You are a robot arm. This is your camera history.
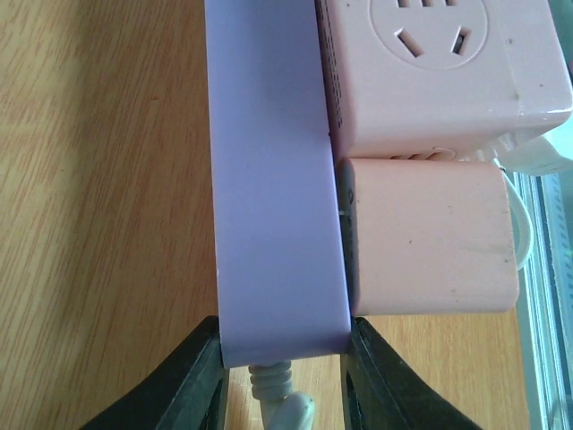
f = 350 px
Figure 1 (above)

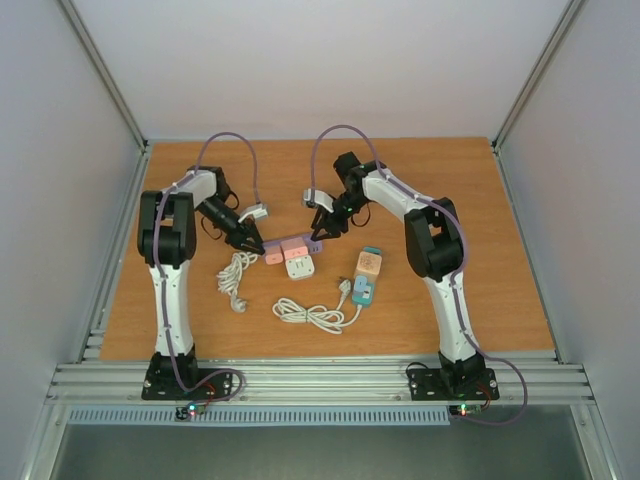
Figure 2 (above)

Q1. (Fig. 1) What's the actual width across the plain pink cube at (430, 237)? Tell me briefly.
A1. 1.6 inches, roughly.

